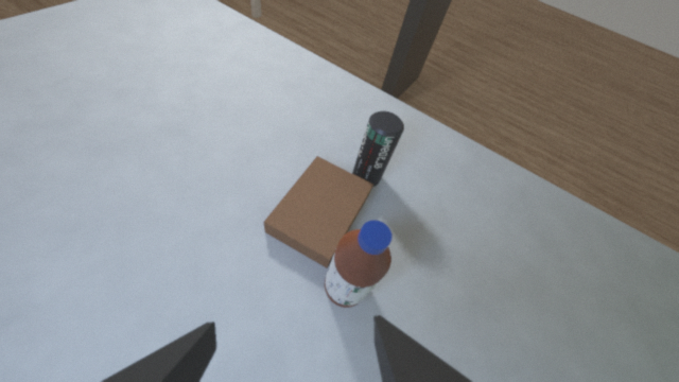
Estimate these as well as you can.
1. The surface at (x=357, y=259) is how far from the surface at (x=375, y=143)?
194 mm
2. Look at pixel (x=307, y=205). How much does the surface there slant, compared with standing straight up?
90°
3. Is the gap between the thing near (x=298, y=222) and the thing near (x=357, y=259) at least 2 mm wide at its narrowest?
yes
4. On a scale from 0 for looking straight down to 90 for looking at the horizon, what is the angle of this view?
35°
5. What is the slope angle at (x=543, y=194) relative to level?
0°
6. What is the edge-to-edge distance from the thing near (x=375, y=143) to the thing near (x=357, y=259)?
143 mm
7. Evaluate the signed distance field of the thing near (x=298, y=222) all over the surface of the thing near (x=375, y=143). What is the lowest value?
9 mm
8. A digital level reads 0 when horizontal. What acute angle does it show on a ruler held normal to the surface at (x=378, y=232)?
90°
